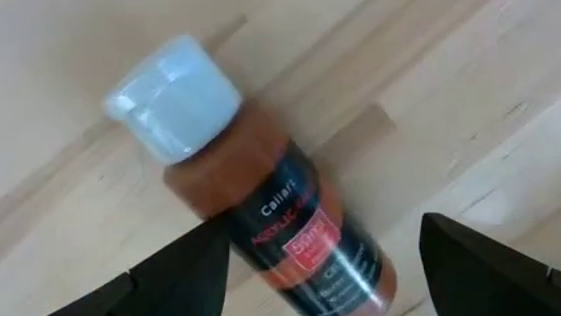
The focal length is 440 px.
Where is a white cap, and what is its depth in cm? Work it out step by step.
Location: (176, 100)
Edge pixels: (136, 135), (217, 66)
Apparent span = sqrt((217 - 136)**2 + (135 - 66)**2) = 106 px
Physical span ~ 2.5 cm
Depth = focal length * physical span / apparent span = 440 * 2.5 / 106 = 10.4 cm
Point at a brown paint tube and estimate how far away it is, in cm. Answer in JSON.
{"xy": [244, 176], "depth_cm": 10.3}
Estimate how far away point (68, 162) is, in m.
0.126
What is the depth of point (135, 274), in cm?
7.4
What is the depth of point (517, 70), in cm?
13.5
